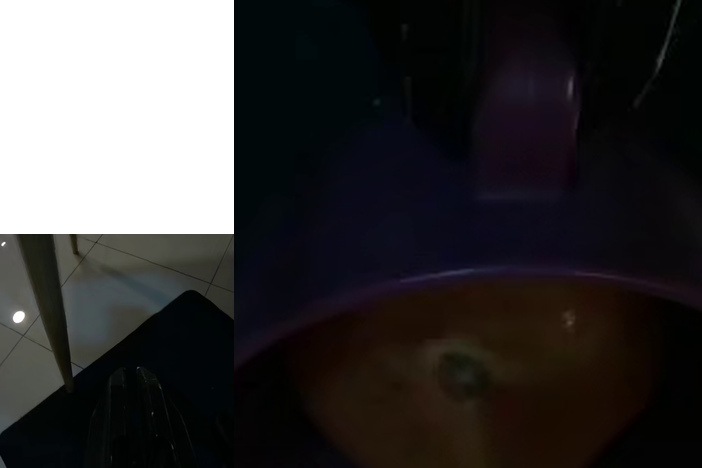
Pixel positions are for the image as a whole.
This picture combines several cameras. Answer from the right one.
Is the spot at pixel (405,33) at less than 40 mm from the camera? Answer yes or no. No.
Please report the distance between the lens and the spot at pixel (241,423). 131 mm.
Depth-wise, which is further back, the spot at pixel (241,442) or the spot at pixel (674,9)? The spot at pixel (241,442).
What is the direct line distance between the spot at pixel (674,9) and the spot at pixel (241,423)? 89 mm.
